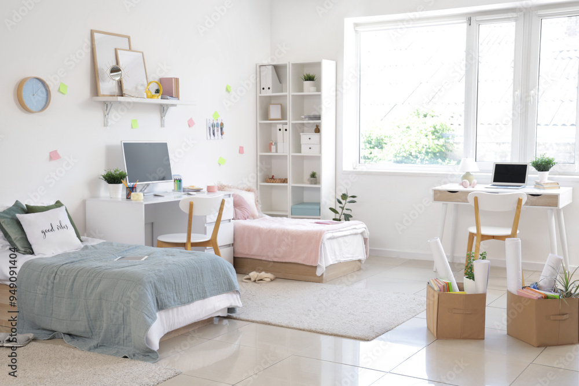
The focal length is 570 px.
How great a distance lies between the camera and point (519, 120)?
525 centimetres

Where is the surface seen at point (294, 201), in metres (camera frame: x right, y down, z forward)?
(0.05, 0.08, 5.96)

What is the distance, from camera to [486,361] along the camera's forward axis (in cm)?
286

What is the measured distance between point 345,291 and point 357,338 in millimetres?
1051

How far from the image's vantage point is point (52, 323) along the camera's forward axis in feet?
10.4

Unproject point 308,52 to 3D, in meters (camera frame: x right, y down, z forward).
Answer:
(0.20, -1.47, 6.01)

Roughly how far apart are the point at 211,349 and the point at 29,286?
111cm

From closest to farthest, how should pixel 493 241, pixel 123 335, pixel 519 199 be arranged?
pixel 123 335
pixel 519 199
pixel 493 241

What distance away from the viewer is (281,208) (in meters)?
6.21

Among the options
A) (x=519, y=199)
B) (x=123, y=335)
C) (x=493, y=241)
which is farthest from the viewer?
(x=493, y=241)

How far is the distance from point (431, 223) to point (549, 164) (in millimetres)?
1216

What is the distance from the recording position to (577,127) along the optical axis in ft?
16.5

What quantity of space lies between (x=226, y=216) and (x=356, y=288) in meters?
1.24

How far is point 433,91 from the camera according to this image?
18.6ft

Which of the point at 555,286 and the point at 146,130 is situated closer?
the point at 555,286

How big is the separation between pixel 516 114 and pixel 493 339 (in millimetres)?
2733

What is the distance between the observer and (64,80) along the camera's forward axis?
3.96m

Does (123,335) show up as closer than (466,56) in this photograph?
Yes

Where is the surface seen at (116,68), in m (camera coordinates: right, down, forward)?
(-1.26, -0.90, 4.17)

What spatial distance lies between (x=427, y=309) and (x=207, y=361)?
1.34 metres

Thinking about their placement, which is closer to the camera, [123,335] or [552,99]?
[123,335]

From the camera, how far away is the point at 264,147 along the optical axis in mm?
6074

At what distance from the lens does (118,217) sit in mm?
4027
